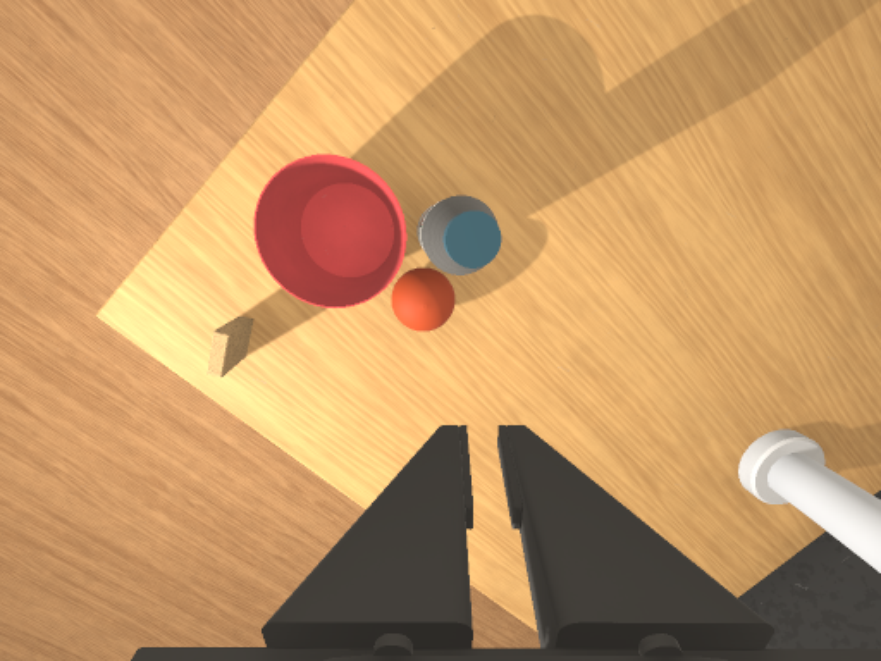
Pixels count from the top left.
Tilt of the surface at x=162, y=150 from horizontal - 0 degrees
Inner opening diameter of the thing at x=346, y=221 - 102 millimeters
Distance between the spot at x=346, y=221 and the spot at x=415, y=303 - 102 millimeters
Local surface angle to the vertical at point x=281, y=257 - 6 degrees
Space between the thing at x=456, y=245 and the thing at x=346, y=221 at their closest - 10 millimeters
